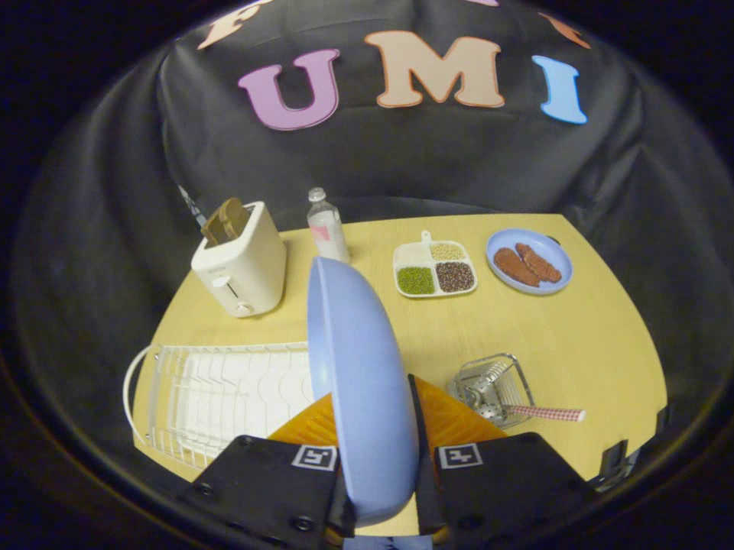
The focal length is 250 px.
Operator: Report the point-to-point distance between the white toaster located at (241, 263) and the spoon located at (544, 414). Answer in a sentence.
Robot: The Euclidean distance from the white toaster located at (241, 263) to the spoon located at (544, 414) measures 47.8 centimeters.
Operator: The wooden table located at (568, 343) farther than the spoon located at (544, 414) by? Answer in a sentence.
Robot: Compared with the spoon located at (544, 414), the wooden table located at (568, 343) is farther from the lens by 17.0 centimeters.
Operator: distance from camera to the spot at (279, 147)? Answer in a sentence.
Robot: Along the camera's viewing axis, the spot at (279, 147) is 65.7 centimeters out.
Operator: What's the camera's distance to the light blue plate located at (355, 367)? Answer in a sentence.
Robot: The light blue plate located at (355, 367) lies at roughly 8.2 centimeters from the camera.
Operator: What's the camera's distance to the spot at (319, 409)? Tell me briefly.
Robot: The spot at (319, 409) sits 9.8 centimeters from the camera.
